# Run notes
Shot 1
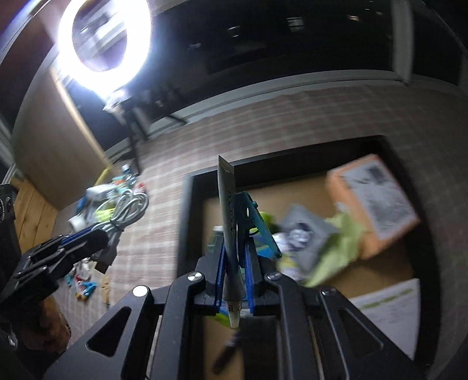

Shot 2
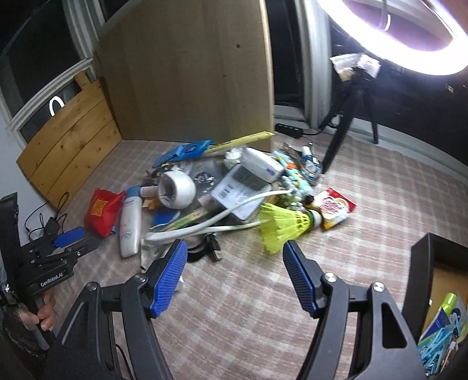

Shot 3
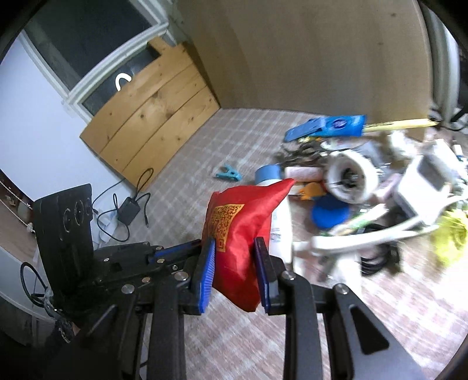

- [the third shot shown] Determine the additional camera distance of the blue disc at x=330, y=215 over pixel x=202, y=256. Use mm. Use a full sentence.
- Along the depth axis, the blue disc at x=330, y=215 lies beyond pixel x=202, y=256 by 93mm.
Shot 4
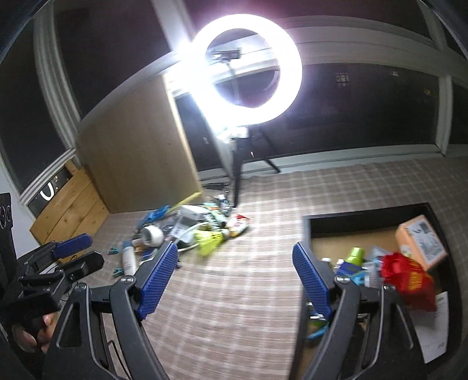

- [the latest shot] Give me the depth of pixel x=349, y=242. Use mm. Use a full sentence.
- Judging by eye, pixel x=349, y=242 is 299mm from the camera.
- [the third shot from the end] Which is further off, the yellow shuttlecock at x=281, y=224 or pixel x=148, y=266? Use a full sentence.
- As for the yellow shuttlecock at x=281, y=224 and pixel x=148, y=266, the farther away is pixel x=148, y=266.
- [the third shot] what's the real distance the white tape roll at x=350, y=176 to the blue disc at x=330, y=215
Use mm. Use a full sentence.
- The distance separating the white tape roll at x=350, y=176 and the blue disc at x=330, y=215 is roughly 51mm.
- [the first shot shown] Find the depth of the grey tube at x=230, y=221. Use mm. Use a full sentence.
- The distance between the lens and the grey tube at x=230, y=221 is 112mm.
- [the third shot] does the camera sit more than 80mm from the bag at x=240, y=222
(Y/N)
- Y
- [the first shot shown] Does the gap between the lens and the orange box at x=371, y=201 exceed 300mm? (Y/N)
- N
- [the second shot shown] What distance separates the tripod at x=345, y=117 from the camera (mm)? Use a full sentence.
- Judging by eye, the tripod at x=345, y=117 is 226mm from the camera.
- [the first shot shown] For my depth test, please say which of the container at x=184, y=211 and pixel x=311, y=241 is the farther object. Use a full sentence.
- Of the two, the container at x=184, y=211 and pixel x=311, y=241, the farther is the container at x=184, y=211.
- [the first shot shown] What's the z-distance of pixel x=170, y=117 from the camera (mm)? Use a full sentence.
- The camera is separated from pixel x=170, y=117 by 420mm.
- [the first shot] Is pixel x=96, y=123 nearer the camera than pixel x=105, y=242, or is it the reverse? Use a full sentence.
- The nearer to the camera, of pixel x=96, y=123 and pixel x=105, y=242, is pixel x=105, y=242.
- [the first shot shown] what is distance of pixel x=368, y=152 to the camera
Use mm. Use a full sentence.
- Pixel x=368, y=152 is at a depth of 216mm.
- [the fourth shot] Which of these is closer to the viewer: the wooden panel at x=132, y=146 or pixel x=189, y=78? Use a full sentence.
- When the wooden panel at x=132, y=146 and pixel x=189, y=78 are compared by distance to the camera, the closer is pixel x=189, y=78.
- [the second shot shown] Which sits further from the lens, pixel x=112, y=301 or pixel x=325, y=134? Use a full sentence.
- As for pixel x=325, y=134 and pixel x=112, y=301, the farther away is pixel x=325, y=134.
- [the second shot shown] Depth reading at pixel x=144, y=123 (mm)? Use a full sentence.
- Seen from the camera, pixel x=144, y=123 lies at a depth of 454mm.
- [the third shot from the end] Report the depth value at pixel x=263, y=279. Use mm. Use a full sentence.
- Seen from the camera, pixel x=263, y=279 lies at a depth of 203mm.
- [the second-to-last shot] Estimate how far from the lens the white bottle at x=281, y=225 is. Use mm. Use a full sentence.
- The photo places the white bottle at x=281, y=225 at a depth of 210mm.
